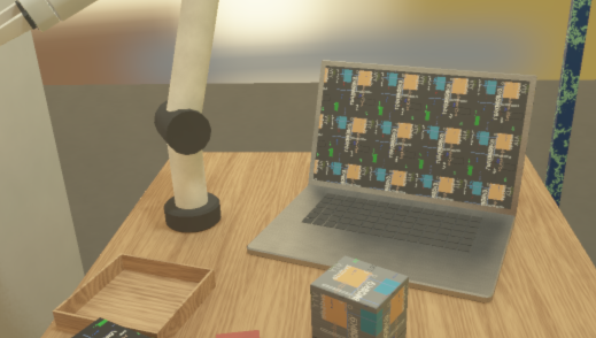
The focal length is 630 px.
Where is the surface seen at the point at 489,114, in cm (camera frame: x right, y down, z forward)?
(30.4, -8.6, 99.9)

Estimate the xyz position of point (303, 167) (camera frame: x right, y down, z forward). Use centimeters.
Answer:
(1.1, -0.3, 123.0)

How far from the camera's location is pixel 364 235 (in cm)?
95.1

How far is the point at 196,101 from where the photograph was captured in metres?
0.947

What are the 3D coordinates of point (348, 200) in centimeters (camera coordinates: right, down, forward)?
(8.5, 5.3, 105.9)

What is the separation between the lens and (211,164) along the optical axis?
4.128 ft

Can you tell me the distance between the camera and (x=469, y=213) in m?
1.002

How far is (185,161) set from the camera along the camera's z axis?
38.25 inches

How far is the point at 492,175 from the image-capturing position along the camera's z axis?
1.000 metres

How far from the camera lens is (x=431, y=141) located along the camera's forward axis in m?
1.037

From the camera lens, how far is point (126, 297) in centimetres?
84.0

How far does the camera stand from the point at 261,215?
3.443 ft
